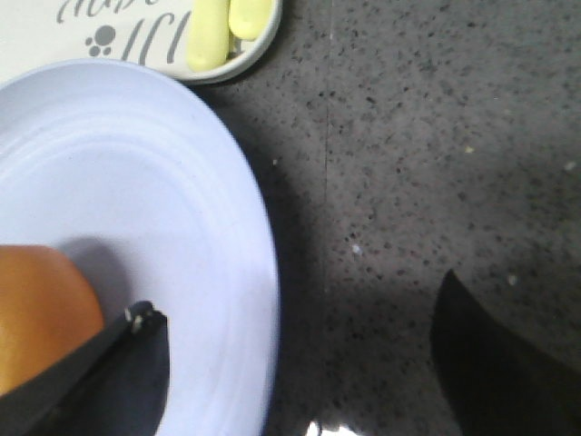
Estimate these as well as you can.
[request] what is distance of the plate @ column 182, row 226 to the camera
Give it in meters. Number only.
[reply] 0.197
[request] Next: depth of pixel column 89, row 54 minus depth of pixel column 99, row 291. Give it in meters. Number only.
[reply] 0.038
[request] Check whether the distance from the camera to pixel column 381, row 135 is below 0.3m.
[reply] Yep
[request] What is the depth value of pixel column 54, row 383? Give it in meters. Number only.
[reply] 0.076
[request] Give me the depth of pixel column 234, row 123. Give it in meters. Number only.
[reply] 0.208
[request] depth of pixel column 218, row 286
Give it in meters. Number only.
[reply] 0.182
[request] Are the camera and pixel column 433, row 222 separated by more than 0.34m?
[reply] Nope
